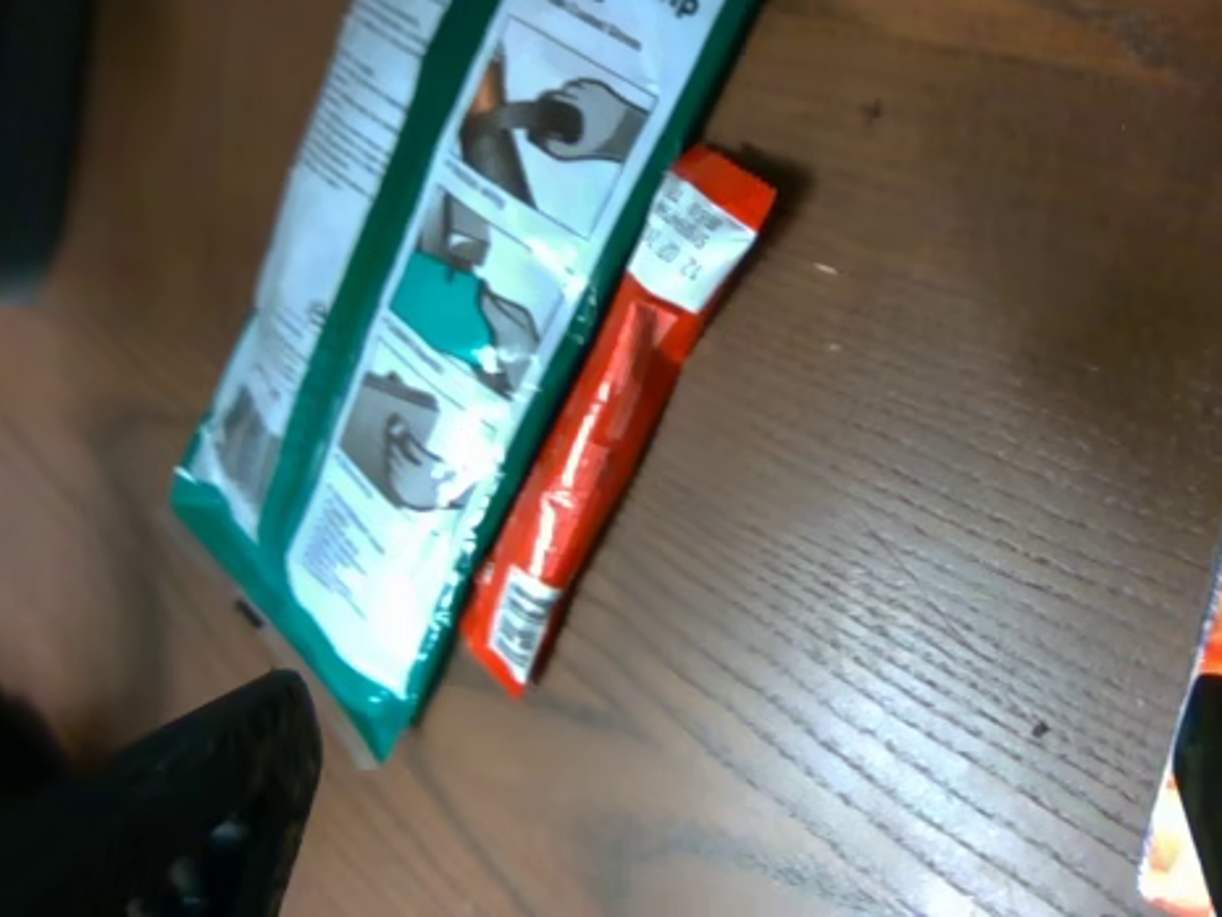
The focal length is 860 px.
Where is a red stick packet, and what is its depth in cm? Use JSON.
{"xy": [713, 203], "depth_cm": 19.5}
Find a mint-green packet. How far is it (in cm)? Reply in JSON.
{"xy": [521, 80], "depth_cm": 21.6}
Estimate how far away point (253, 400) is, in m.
0.283
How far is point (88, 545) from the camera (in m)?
0.380
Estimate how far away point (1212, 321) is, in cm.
15.6
